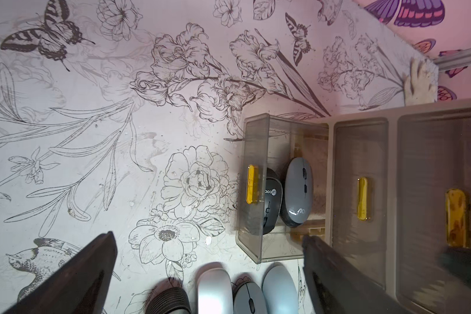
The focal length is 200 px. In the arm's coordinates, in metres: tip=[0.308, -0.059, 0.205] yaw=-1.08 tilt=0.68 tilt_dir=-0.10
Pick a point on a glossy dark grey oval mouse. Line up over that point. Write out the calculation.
Glossy dark grey oval mouse: at (248, 297)
Spot straight below the gripper: (152, 185)
Error right in the picture ≈ 0.145 m
Error up in the picture ≈ -0.168 m
Picture right, in the arm's axes = (cos(yaw), sin(yaw)) = (cos(-1.08), sin(-1.08)) = (0.471, -0.882)
Picture up, in the arm's axes = (-sin(yaw), cos(yaw)) = (0.882, 0.471)
Move = error right × picture right + error up × picture up = 0.145 × (0.471, -0.882) + (-0.168) × (0.882, 0.471) = (-0.080, -0.207) m
New position = tip + move = (0.308, -0.059) + (-0.080, -0.207) = (0.228, -0.266) m
Length of the move = √((-0.080)² + (-0.207)²) = 0.222 m
Lined up before moving (within 0.02 m)? 0.222 ≥ 0.02, so no
